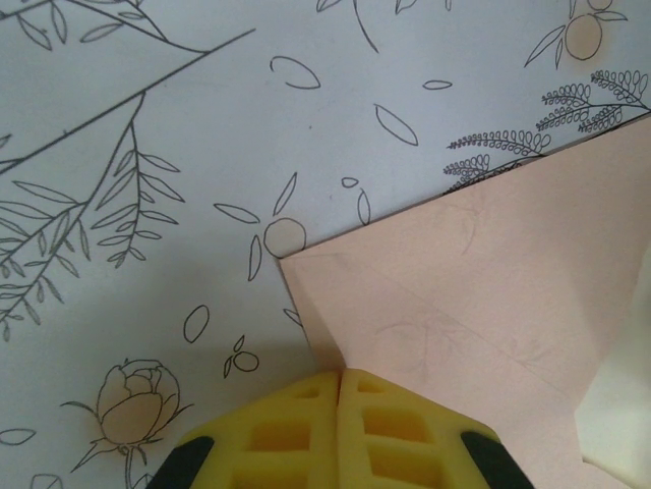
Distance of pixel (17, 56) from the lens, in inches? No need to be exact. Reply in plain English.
Along the camera's viewing axis, pixel (17, 56) is 3 in out.

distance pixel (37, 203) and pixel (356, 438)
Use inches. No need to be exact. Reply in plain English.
The distance separating pixel (37, 203) and pixel (356, 438) is roughly 3 in.

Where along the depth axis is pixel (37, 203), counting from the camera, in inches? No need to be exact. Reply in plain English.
The distance from the camera to pixel (37, 203) is 3 in.

